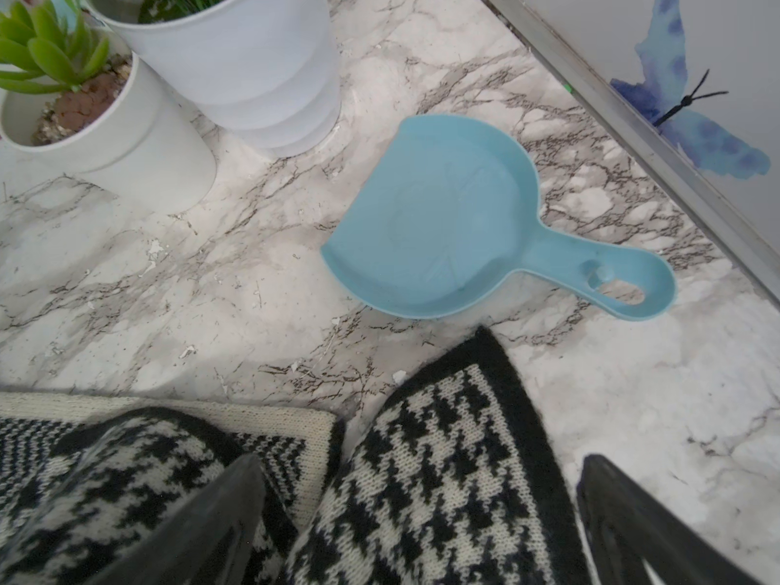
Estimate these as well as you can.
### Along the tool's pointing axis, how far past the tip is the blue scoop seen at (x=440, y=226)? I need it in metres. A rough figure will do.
0.17 metres

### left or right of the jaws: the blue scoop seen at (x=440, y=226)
right

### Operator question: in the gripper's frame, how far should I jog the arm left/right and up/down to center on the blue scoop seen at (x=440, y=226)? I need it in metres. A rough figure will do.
right 0.02 metres, then up 0.02 metres

